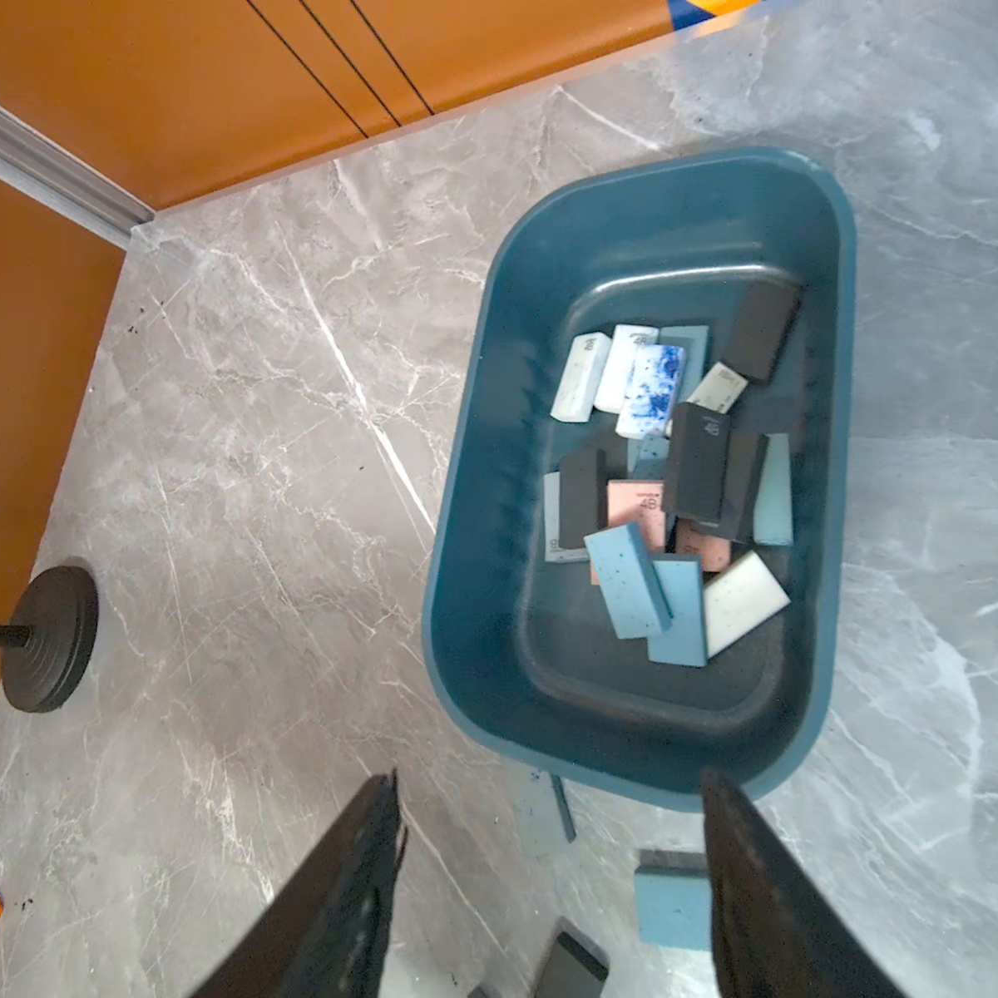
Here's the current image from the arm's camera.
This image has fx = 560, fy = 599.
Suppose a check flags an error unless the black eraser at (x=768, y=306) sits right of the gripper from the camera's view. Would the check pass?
yes
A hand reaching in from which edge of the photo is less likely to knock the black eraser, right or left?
left
